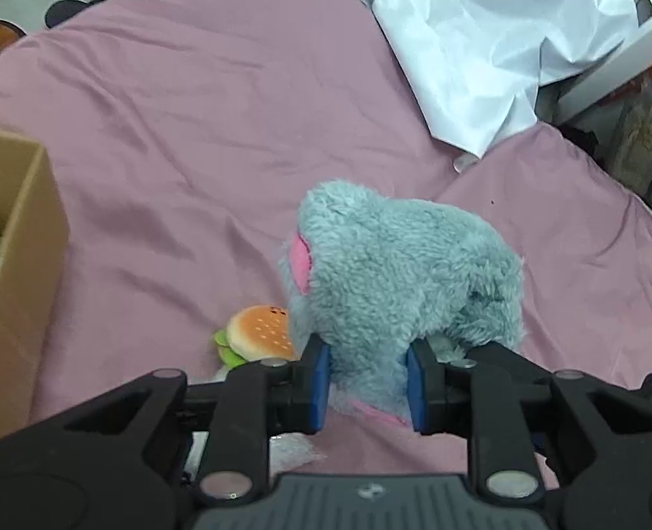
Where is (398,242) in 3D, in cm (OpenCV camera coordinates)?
(2.1, -0.7, 14.4)

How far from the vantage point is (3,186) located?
215 mm

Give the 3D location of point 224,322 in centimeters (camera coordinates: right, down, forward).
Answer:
(-5.9, 3.4, 27.9)

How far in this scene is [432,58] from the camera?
470mm

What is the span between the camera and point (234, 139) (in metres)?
0.356

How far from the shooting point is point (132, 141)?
31.9 centimetres

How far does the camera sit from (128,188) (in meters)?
0.298

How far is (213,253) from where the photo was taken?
297 mm

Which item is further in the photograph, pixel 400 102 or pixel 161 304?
pixel 400 102

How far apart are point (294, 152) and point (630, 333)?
0.341 metres

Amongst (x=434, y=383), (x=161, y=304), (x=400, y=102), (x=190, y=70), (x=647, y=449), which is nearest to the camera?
(x=647, y=449)

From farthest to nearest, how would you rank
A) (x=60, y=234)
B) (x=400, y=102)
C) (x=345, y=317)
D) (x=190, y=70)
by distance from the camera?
(x=400, y=102)
(x=190, y=70)
(x=60, y=234)
(x=345, y=317)

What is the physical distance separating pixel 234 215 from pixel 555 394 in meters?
0.261

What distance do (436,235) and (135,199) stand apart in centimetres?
21.8

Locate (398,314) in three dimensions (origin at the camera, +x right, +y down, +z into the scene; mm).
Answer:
(20, 14, 134)

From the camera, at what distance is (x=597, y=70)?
56.1 centimetres

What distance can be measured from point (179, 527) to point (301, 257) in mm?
101

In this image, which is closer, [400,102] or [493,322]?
[493,322]

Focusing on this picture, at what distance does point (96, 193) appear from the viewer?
0.291 meters

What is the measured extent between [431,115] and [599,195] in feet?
0.699

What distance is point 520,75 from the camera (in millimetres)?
574

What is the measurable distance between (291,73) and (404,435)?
12.42 inches

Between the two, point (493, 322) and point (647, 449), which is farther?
point (493, 322)
